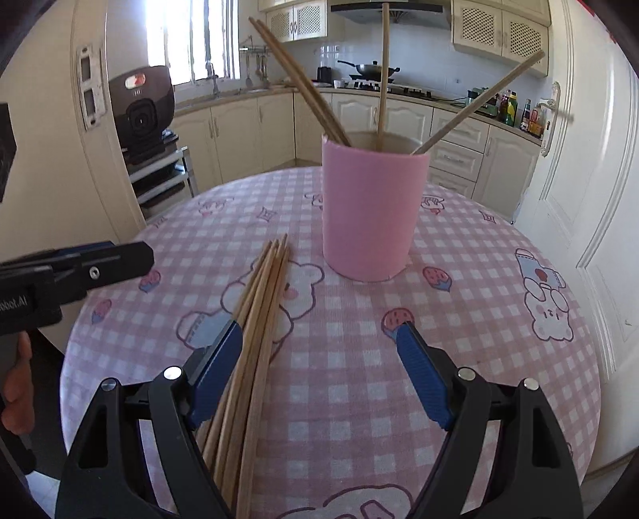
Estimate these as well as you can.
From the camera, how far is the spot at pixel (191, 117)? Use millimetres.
1191
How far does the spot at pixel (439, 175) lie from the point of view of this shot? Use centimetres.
155.5
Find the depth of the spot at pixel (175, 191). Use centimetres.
79.6
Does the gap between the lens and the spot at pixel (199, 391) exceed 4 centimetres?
yes
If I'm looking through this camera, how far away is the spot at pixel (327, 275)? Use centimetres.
21.0
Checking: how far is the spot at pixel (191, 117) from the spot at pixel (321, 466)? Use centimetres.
167.1
